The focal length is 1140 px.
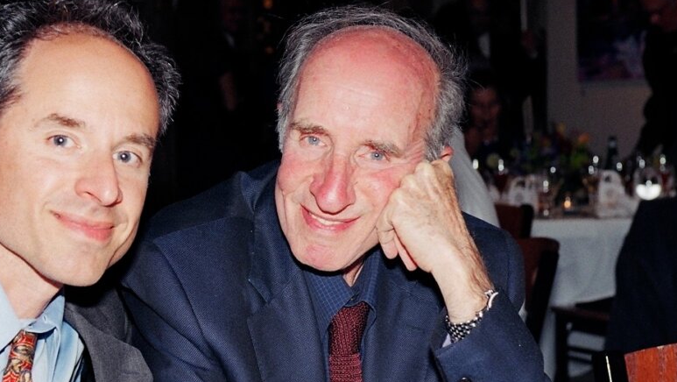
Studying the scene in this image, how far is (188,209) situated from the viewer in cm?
189

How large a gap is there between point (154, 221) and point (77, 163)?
1.07ft

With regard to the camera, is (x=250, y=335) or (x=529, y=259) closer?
(x=250, y=335)

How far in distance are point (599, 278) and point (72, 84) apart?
3.68 metres

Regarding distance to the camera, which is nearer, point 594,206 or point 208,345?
point 208,345

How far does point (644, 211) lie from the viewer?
422 centimetres

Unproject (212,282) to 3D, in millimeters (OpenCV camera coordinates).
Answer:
(-195, 141, 1742)

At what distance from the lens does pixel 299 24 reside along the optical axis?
1974 millimetres

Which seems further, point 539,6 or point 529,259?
point 539,6

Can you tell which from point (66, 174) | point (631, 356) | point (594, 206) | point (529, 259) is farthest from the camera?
point (594, 206)

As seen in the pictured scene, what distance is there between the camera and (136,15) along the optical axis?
1770 millimetres

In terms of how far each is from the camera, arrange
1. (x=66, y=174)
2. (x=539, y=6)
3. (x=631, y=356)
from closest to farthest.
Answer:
(x=66, y=174) → (x=631, y=356) → (x=539, y=6)

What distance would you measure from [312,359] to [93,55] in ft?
1.87

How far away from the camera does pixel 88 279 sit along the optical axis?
158 cm

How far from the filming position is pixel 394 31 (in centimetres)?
192

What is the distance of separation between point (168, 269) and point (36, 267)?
0.22 meters

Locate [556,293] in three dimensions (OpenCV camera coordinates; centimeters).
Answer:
(91, 43, 477)

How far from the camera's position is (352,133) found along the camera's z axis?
1.80 meters

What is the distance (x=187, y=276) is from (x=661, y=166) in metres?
4.24

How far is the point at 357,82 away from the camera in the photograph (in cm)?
182

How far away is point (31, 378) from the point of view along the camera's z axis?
5.30 feet

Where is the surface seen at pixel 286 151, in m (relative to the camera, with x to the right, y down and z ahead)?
(-0.08, -0.06, 1.84)

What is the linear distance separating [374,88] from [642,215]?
8.65ft
